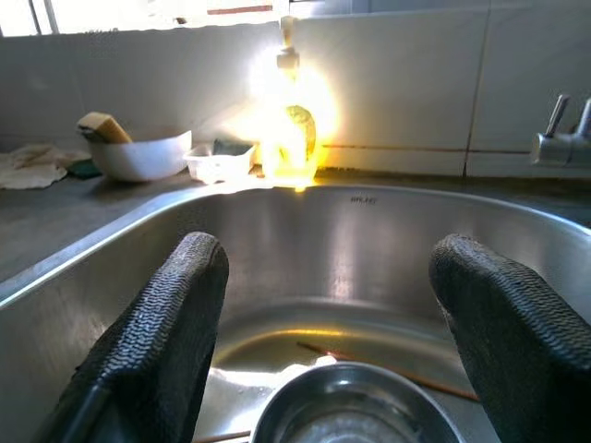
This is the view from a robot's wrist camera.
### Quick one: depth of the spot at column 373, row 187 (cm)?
45.2 cm or so.

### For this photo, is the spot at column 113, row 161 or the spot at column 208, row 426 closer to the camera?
The spot at column 208, row 426, I think.

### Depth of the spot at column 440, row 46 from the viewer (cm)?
It's roughly 42.4 cm from the lens.

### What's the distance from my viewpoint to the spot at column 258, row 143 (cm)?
The depth is 52.7 cm.

